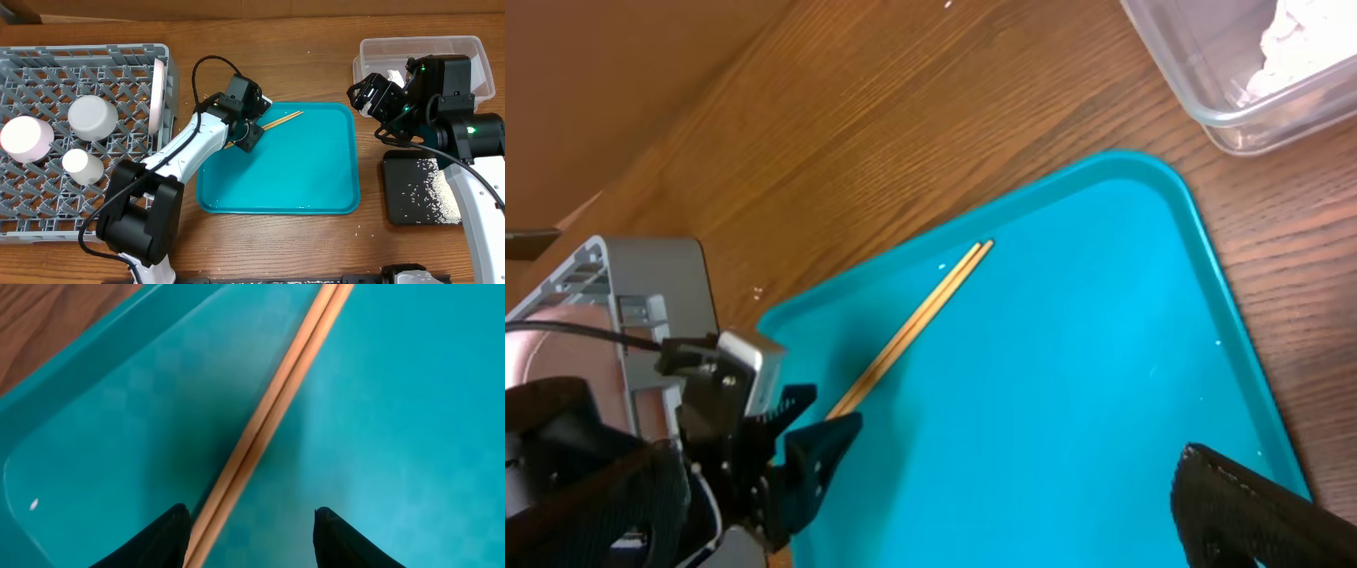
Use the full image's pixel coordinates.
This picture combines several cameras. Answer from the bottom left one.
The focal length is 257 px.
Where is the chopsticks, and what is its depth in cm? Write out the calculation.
Location: (271, 413)
Endpoints: (251, 416), (276, 430)
Size in pixels = √((276 − 251)² + (430 − 416)²) = 29 px
Real size ≈ 1.4 cm
Distance = focal length × real size ÷ size in pixels = 257 × 1.4 ÷ 29 = 12.4 cm
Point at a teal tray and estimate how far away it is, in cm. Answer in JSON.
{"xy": [394, 442], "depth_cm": 13.5}
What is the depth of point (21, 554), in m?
0.135
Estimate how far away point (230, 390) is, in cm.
13.4
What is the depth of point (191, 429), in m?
0.136
